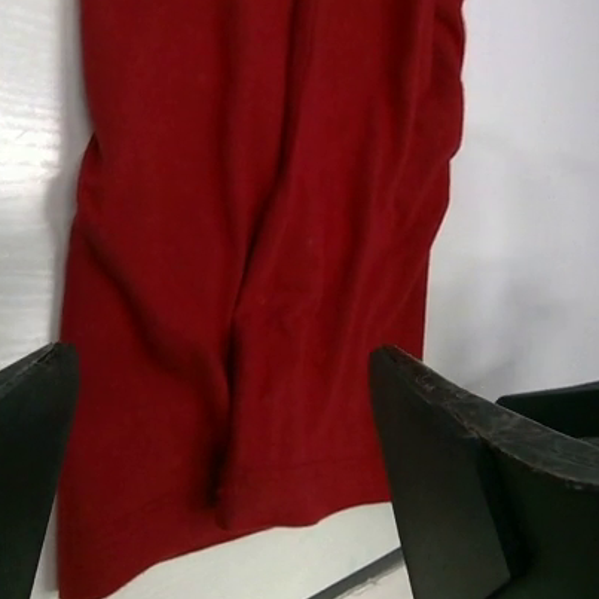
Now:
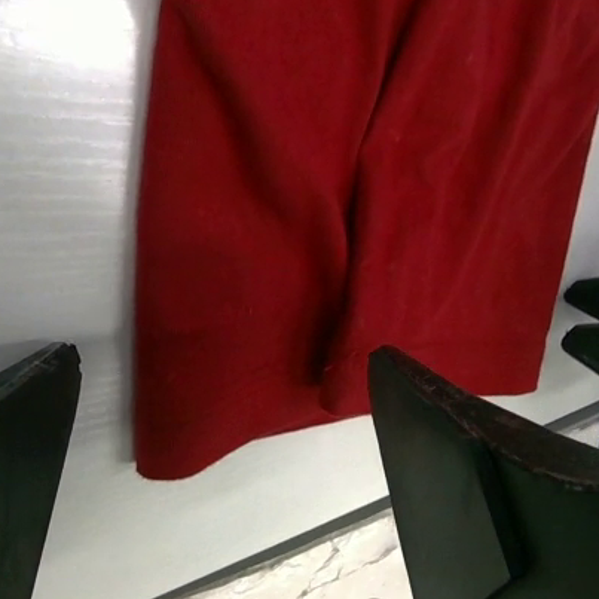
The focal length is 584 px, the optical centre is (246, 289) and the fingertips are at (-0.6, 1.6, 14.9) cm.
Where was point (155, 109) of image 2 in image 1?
[68, 302]
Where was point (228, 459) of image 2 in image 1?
[138, 581]
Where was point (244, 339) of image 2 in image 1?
[147, 472]
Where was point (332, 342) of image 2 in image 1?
[222, 468]
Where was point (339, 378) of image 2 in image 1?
[230, 499]
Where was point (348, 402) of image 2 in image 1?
[240, 519]
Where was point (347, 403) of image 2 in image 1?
[239, 520]
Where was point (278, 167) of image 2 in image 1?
[167, 334]
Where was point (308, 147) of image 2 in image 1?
[190, 317]
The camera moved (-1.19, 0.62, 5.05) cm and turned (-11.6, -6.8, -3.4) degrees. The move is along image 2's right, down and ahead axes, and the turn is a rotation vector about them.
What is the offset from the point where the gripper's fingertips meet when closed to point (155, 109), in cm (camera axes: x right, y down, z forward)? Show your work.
In image 1: (68, 302)
Lens distortion: small
Corrected for the turn = (68, 302) rotated by (11.6, 6.8, 3.4) degrees = (142, 175)
Disparity in y = 175 − 109 = 66 px
Pixels from centre = 175 − 289 = -114 px
Depth = (focal length × move down − pixels from centre × move ahead) ÷ disparity = (584 × 0.62 − (-114) × 5.05) ÷ 66 = (362.08 − (-575.7)) ÷ 66 = 937.78 ÷ 66 = 14.2 cm
Right of the camera = (x − centre x) × depth ÷ focal length = (155 − 246) × 14.2 ÷ 584 = -2.2 cm
Down from the camera = (y − centre y) × depth ÷ focal length = (109 − 289) × 14.2 ÷ 584 = -4.4 cm
From the fingertips = (right, down, depth) − fingertips = (-2.2, -4.4, 14.2) − (-0.6, 1.6, 14.9) = (-1.6, -6.0, -0.7) cm
Would closing now pinch that exact spot? no
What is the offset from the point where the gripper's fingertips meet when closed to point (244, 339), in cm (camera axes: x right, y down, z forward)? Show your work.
In image 1: (147, 472)
Lens distortion: small
Corrected for the turn = (147, 472) rotated by (11.6, 6.8, 3.4) degrees = (213, 343)
Disparity in x = 213 − 244 = -31 px
Pixels from centre = 213 − 246 = -33 px
Depth = (focal length × move right − pixels from centre × move ahead) ÷ disparity = (584 × (-1.19) − (-33) × 5.05) ÷ (-31) = (-694.96 − (-166.65)) ÷ (-31) = -528.31 ÷ (-31) = 17.0 cm
Right of the camera = (x − centre x) × depth ÷ focal length = (244 − 246) × 17.0 ÷ 584 = -0.1 cm
Down from the camera = (y − centre y) × depth ÷ focal length = (339 − 289) × 17.0 ÷ 584 = 1.5 cm
From the fingertips = (right, down, depth) − fingertips = (-0.1, 1.5, 17.0) − (-0.6, 1.6, 14.9) = (0.5, -0.1, 2.1) cm
Would closing now pinch that exact spot? maybe
